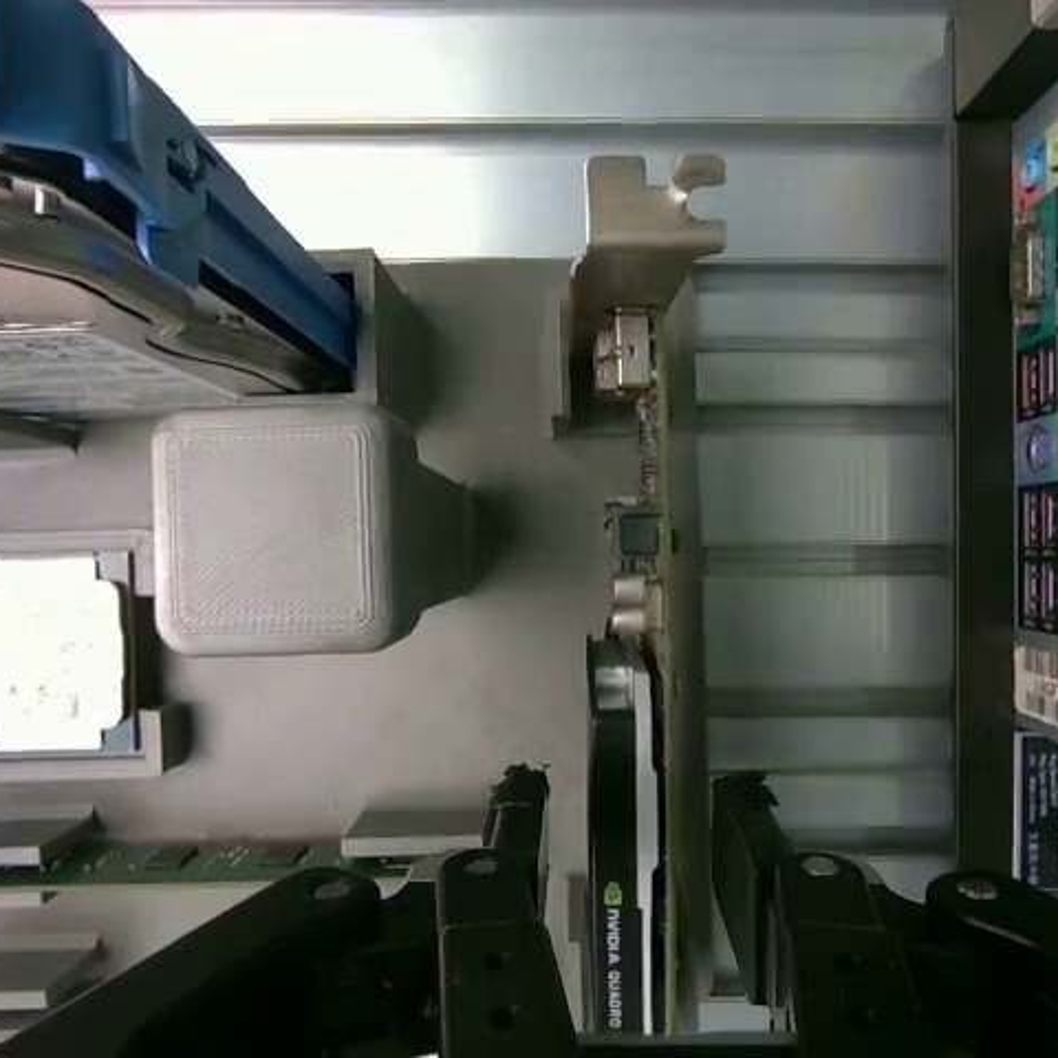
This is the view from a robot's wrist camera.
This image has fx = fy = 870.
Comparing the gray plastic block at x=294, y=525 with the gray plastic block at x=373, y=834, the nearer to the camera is the gray plastic block at x=294, y=525.
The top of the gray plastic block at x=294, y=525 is 0.144 m above the tabletop.
